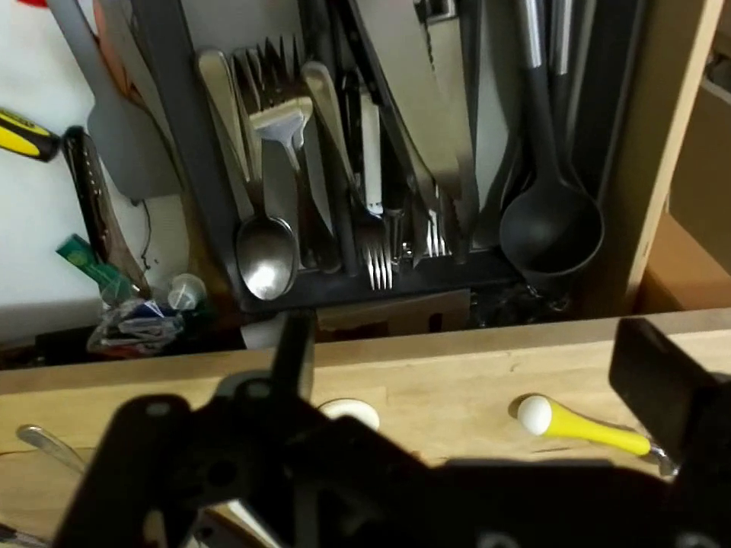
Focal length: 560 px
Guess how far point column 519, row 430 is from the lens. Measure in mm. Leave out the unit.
429
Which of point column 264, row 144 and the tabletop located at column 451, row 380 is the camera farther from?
point column 264, row 144
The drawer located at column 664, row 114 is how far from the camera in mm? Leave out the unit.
400
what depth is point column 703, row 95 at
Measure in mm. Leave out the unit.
1023
